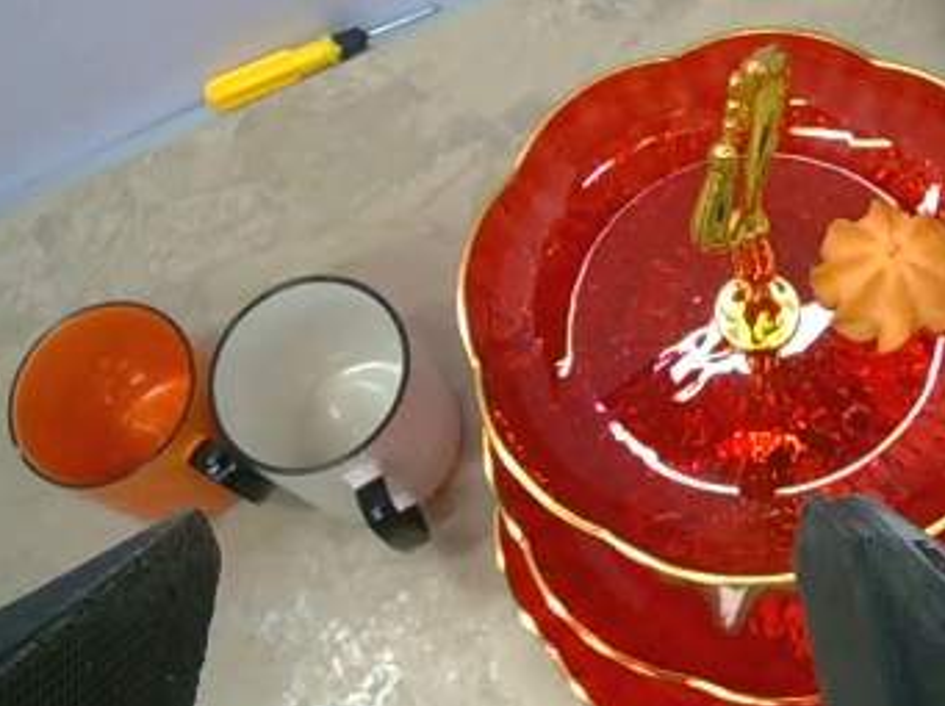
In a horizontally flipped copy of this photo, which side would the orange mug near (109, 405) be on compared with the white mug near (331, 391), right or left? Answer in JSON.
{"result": "right"}
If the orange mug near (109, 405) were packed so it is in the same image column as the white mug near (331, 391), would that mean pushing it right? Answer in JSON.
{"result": "yes"}
